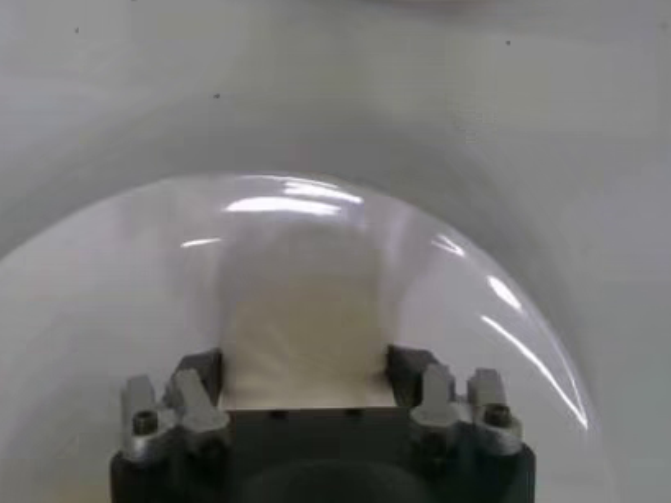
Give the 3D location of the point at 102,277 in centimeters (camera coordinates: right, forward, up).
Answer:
(-9.4, 21.2, -1.1)

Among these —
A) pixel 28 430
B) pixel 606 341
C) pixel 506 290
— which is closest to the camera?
pixel 28 430

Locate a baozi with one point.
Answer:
[305,328]

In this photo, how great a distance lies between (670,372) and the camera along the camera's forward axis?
28.8 centimetres

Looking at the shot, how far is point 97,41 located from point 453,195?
0.592 feet

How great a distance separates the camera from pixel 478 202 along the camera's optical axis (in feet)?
0.888

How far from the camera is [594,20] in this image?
0.294m

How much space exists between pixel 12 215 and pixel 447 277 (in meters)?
0.191

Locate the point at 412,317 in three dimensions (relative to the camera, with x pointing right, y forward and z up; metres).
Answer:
(0.034, 0.247, -0.029)

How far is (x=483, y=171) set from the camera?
10.73 inches

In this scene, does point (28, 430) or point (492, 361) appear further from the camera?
point (492, 361)

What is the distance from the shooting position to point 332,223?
0.233m

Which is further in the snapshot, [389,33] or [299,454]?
[389,33]

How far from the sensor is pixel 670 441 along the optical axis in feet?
0.935

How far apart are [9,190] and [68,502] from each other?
13.3 centimetres

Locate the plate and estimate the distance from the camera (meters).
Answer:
(10, 361), 0.203 meters

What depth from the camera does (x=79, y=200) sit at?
0.744 ft

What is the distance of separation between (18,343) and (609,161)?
292mm

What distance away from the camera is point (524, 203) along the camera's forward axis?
276 mm
